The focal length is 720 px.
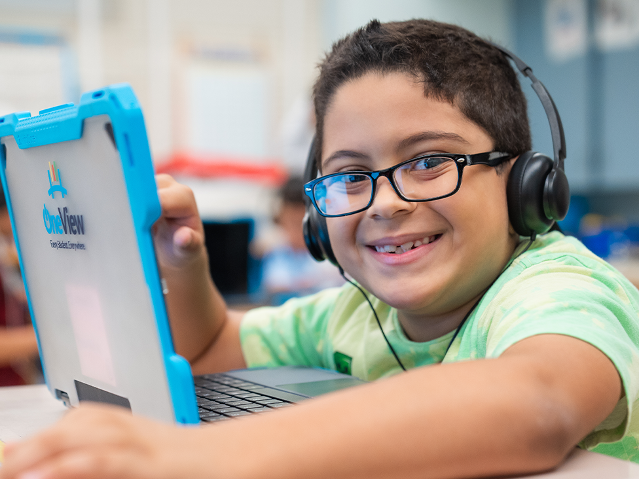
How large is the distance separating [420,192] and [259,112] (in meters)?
3.63

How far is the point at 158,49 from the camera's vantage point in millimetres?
3967

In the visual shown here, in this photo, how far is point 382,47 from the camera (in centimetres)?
74

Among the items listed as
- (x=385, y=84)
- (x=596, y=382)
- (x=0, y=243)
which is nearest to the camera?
(x=596, y=382)

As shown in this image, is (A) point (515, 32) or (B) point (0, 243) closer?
(B) point (0, 243)

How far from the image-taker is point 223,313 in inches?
38.1

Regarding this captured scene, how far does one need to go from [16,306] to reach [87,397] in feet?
4.96

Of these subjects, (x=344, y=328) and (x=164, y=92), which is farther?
(x=164, y=92)

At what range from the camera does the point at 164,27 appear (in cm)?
399

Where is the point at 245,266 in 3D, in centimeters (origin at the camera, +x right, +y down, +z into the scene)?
(-25, 9, 239)

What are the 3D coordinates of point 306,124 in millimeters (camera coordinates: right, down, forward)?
(-58, -492, 3093)

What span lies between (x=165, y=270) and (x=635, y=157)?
2.83 m

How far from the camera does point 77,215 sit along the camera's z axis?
0.52m

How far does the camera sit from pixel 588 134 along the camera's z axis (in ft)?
11.2

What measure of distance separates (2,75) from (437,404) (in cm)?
384

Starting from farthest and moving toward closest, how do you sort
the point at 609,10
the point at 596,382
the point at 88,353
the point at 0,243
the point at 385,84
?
the point at 609,10, the point at 0,243, the point at 385,84, the point at 88,353, the point at 596,382

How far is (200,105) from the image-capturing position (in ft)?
13.4

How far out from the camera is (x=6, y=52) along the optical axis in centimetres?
372

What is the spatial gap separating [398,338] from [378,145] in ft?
0.71

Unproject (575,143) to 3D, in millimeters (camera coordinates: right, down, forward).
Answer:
(1218, -457, 3463)

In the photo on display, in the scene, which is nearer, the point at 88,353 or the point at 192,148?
the point at 88,353

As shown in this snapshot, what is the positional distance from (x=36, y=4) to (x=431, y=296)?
3.69 meters

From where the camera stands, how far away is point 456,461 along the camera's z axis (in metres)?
0.40
